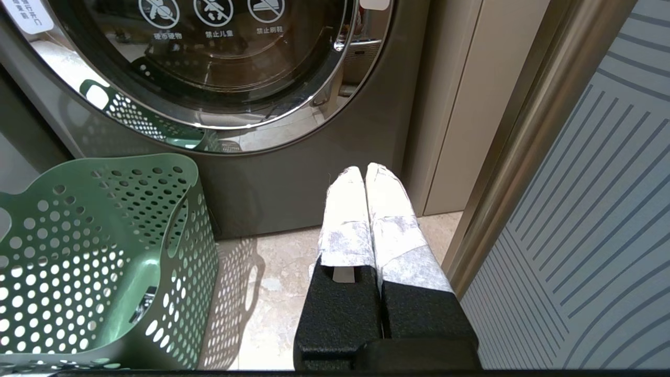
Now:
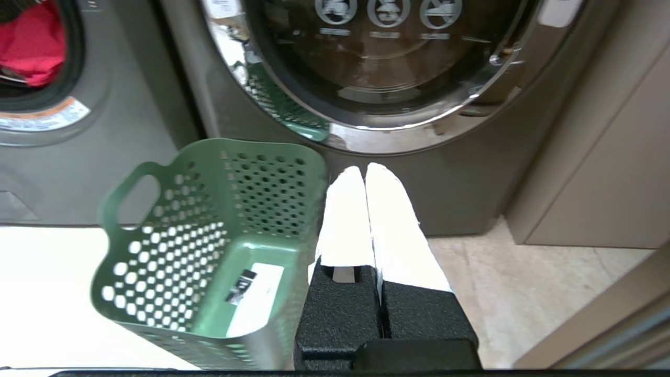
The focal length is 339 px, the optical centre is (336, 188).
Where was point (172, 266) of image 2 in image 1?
[53, 297]
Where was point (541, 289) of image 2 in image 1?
[440, 255]
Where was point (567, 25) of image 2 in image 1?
[389, 7]
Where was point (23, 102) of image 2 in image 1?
out of view
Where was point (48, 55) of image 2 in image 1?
out of view
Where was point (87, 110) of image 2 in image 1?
out of view
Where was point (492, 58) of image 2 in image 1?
[336, 44]
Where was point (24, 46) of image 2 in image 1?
out of view
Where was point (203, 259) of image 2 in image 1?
[96, 284]
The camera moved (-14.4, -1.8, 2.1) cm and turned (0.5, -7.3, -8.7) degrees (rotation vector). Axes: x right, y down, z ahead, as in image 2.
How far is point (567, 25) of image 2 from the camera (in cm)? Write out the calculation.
In image 1: (389, 7)
Lens distortion: small
Corrected for the turn = (389, 7) rotated by (-0.5, 7.3, 8.7) degrees = (462, 18)
Shift in x = 462 - 567 = -105 px
Pixels from centre = 462 - 336 = 126 px
Depth = (focal length * move right - pixels from centre * move ahead) / shift = (339 * (-14.4) - 126 * 2.1) / (-105) = (-4881.6 - 264.6) / (-105) = -5146.2 / (-105) = 49.0 cm
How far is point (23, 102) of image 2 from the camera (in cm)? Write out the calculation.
In image 1: out of view, so can't triangulate
Depth by eye: about 65.9 cm
